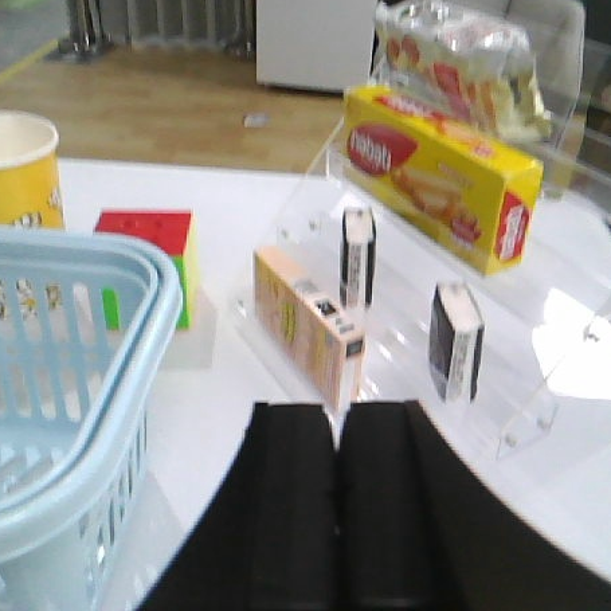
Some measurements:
Trimming the picture from its left side, which would disappear sooner: the tissue or the colour cube at (152, 226)? the colour cube
Once the image is turned upside down by a half-turn rotation, is the tissue on the left or right of the colour cube at (152, 226)? left
